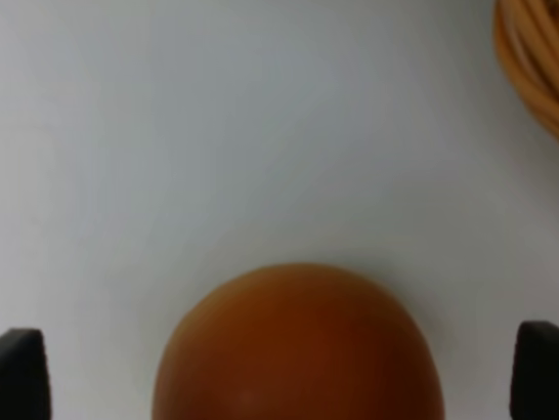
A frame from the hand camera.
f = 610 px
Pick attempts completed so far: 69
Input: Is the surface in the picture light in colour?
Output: Yes, it's pale grey.
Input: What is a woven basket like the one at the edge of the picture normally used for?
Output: Holding or carrying things
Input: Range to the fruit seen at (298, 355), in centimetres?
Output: 14.6 centimeters
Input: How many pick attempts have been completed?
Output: 69 attempts
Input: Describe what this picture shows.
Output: A blurry, rounded orange-brown object that looks like a fruit sits on a pale surface, with part of a tan woven item at the top right and dark gripper tips at the lower left and right edges.
